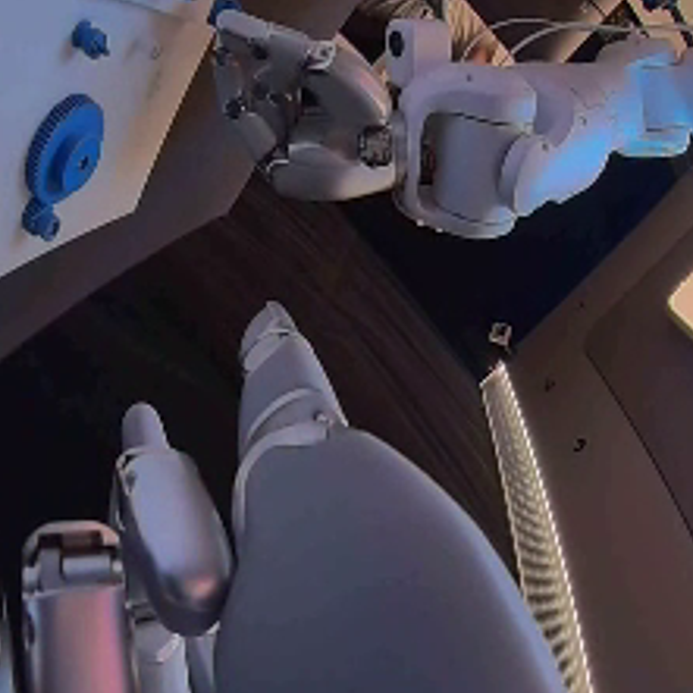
Tell which is farther away: the spot at pixel (114, 233) or the spot at pixel (613, 233).
The spot at pixel (613, 233).
Tell which is farther away: the spot at pixel (597, 440) or the spot at pixel (493, 274).
The spot at pixel (493, 274).
Tell which is farther away: the spot at pixel (421, 261) or the spot at pixel (547, 415).
The spot at pixel (421, 261).
